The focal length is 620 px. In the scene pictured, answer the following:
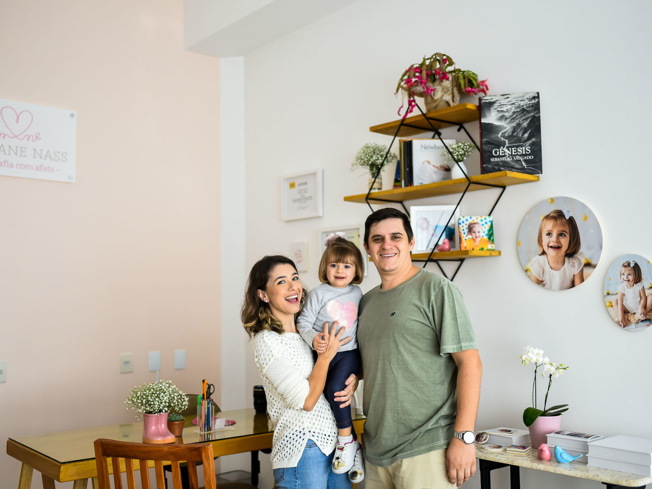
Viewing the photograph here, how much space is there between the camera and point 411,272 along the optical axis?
214 cm

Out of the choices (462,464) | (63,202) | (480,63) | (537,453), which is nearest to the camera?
(462,464)

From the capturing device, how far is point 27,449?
2327 mm

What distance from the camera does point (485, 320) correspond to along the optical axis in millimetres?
2742

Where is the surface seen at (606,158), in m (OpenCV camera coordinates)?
(1.07, -0.33, 2.38)

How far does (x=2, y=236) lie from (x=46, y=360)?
2.32 ft

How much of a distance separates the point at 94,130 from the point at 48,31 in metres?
0.59

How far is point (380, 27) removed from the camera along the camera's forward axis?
3285mm

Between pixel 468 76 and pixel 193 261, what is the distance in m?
2.12

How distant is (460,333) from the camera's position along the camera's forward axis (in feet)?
6.28

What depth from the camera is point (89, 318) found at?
3.51m

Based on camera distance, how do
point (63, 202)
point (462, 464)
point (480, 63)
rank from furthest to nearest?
1. point (63, 202)
2. point (480, 63)
3. point (462, 464)

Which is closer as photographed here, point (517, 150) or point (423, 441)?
point (423, 441)

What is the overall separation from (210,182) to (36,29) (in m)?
1.33

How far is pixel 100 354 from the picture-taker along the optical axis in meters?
3.54

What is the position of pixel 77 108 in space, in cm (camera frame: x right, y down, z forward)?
(-144, -79, 354)

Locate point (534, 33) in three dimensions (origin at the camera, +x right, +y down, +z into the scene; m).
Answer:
(0.88, -0.89, 2.62)

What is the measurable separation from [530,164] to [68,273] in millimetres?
2508

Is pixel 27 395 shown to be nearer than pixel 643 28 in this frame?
No

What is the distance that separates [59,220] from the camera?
3.45 metres

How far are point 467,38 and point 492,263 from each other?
105 cm

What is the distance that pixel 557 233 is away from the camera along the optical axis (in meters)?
2.50
